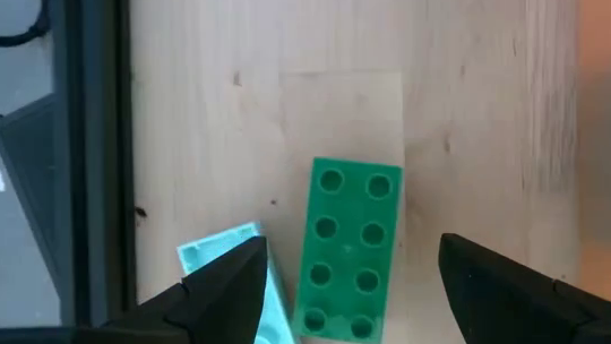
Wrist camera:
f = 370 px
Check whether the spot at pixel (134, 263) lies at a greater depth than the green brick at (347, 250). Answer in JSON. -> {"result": true}
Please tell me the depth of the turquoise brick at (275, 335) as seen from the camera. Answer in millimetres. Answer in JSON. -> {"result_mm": 133}
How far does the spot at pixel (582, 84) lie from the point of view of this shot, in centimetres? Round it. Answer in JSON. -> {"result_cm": 13}
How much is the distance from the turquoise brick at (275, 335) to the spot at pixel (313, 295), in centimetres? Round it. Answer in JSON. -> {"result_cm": 3}
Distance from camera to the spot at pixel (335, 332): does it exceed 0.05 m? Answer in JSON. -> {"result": true}
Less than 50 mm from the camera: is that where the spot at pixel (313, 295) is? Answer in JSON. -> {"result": false}
